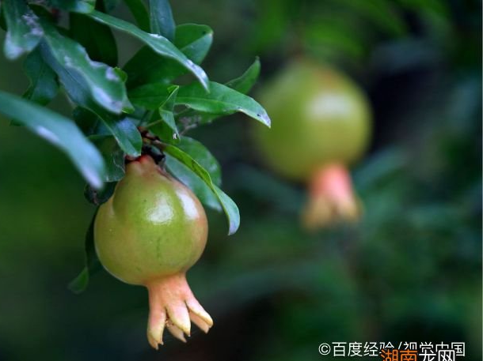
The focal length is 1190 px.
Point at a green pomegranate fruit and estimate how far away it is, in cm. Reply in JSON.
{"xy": [154, 245], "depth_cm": 44.1}
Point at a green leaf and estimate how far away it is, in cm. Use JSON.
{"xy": [45, 128], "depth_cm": 35.6}
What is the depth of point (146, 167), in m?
0.451
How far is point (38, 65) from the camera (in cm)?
44.8
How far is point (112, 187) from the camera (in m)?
0.450
